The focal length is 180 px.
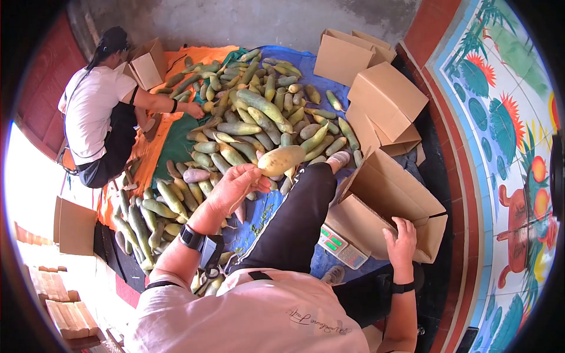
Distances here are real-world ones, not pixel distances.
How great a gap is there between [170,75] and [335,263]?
6.133 ft

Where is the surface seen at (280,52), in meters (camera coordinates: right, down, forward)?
(-0.060, -1.069, 1.311)

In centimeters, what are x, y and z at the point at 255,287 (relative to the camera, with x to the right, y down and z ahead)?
(-5.3, 18.7, 26.1)

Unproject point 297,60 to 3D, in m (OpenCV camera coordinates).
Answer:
(0.083, -0.930, 1.252)

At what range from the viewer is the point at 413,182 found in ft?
1.521

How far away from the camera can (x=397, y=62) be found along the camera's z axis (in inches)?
43.15

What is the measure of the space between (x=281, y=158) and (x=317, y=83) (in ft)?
3.355

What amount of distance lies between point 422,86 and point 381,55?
370mm

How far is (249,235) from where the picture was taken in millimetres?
783

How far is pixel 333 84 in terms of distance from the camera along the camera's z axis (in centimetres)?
116.8

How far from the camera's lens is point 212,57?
1.206 meters

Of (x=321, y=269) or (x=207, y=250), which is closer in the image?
(x=207, y=250)

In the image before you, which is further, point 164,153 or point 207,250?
point 164,153

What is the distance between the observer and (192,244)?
28.3 cm

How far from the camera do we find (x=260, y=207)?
2.751 feet

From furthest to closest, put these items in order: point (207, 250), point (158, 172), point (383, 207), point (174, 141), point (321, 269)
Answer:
1. point (174, 141)
2. point (158, 172)
3. point (321, 269)
4. point (383, 207)
5. point (207, 250)

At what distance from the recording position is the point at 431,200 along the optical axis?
1.441 ft

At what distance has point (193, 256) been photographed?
11.13 inches

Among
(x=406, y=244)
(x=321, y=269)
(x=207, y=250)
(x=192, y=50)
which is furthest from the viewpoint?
(x=192, y=50)

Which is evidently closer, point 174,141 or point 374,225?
point 374,225

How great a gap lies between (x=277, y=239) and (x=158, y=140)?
3.297 feet

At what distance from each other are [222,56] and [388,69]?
1.240 m

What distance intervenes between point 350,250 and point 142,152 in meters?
1.318
